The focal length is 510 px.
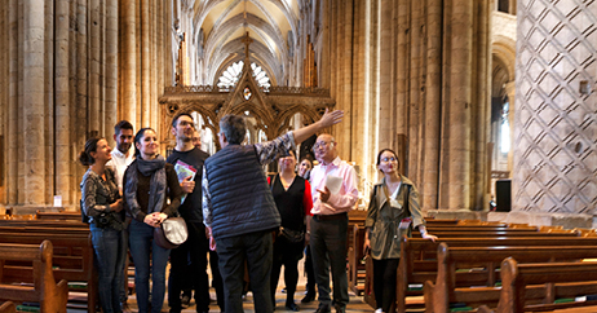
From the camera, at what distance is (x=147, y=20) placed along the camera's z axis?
18.2 meters

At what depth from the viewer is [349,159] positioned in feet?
62.5

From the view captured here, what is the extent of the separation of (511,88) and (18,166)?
761 inches

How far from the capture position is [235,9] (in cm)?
4809

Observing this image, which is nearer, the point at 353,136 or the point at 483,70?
the point at 483,70

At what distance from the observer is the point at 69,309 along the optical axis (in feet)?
14.2

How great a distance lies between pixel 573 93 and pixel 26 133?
9570 mm

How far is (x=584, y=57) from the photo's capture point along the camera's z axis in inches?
255

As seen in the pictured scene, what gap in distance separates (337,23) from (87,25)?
1164 centimetres

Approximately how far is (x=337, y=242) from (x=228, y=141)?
1.50 meters

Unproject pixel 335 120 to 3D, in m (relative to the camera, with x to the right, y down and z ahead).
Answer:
(0.23, -0.23, 3.38)

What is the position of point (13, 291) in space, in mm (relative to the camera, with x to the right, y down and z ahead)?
(-1776, 847, 3032)

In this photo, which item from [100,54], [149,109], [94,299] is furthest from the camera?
[149,109]

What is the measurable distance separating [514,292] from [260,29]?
51.2 metres

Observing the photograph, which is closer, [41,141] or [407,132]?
[41,141]

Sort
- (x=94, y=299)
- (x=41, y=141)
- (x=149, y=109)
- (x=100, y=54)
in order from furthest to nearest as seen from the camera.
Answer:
(x=149, y=109) > (x=100, y=54) > (x=41, y=141) > (x=94, y=299)

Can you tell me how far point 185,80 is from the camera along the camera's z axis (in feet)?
102

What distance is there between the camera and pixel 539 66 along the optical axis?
268 inches

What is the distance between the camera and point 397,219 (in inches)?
170

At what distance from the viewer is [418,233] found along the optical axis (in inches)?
234

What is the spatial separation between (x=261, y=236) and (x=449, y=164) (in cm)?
846

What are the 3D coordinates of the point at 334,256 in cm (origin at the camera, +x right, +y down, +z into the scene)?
(29, 85, 449)

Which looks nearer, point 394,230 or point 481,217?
point 394,230
